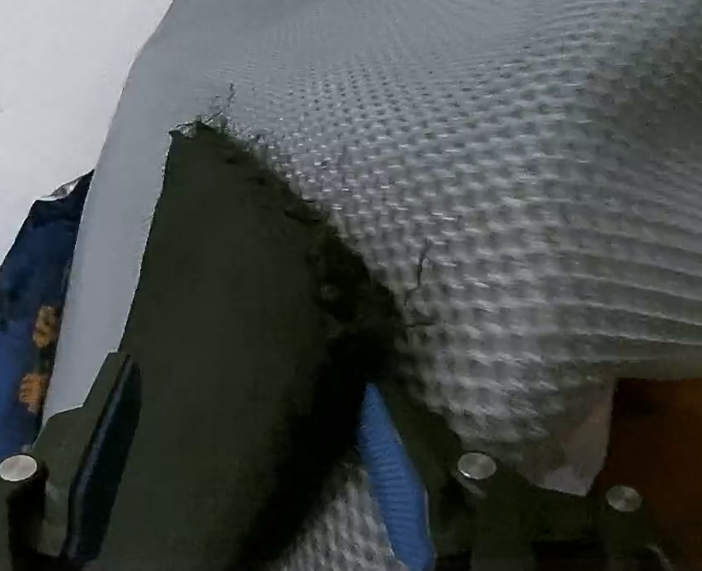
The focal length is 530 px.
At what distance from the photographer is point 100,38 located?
53.2 cm

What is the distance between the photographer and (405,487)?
0.088 meters

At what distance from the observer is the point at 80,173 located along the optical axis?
594 millimetres

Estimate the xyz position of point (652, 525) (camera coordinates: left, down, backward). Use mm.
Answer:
(-53, 41, -72)

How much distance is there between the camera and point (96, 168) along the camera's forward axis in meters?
0.561

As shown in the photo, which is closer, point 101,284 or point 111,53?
point 101,284

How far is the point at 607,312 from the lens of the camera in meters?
0.093

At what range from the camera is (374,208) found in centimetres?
14.0

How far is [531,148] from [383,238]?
0.045 metres

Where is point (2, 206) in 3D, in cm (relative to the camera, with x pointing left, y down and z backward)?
(44.3, -9.4, -56.2)

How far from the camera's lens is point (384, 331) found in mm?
122

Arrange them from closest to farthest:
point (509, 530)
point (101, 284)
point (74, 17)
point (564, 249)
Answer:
point (509, 530), point (564, 249), point (101, 284), point (74, 17)

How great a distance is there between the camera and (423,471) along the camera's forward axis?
0.281 feet

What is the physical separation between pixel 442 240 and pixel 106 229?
0.400 metres

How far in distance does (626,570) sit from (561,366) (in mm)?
42

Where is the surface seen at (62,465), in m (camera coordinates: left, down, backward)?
(0.046, 0.032, -0.075)

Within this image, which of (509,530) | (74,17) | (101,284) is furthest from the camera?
(74,17)

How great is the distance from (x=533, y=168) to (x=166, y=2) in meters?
0.606

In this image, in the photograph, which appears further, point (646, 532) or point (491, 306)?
point (491, 306)

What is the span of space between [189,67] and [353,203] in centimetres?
26.5

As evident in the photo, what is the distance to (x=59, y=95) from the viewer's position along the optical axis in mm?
538

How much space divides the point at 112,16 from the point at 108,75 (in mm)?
75
